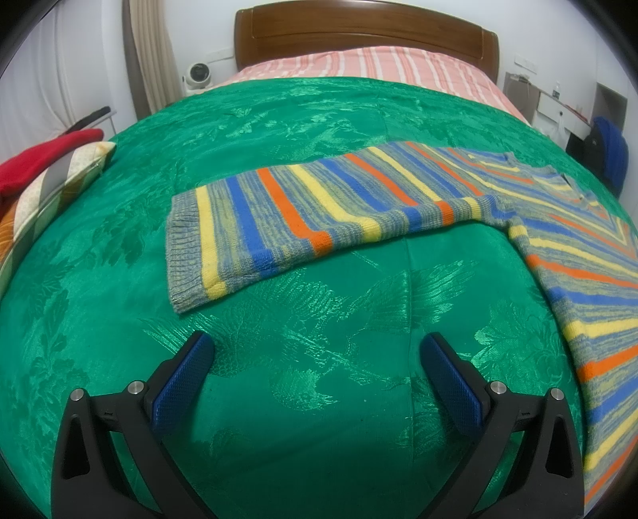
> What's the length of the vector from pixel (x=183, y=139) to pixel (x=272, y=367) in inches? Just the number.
13.4
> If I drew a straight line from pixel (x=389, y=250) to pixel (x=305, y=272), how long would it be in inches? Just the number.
1.9
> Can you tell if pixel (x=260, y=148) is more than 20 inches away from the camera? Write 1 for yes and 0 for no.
0
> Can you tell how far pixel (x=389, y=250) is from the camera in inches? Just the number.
5.2
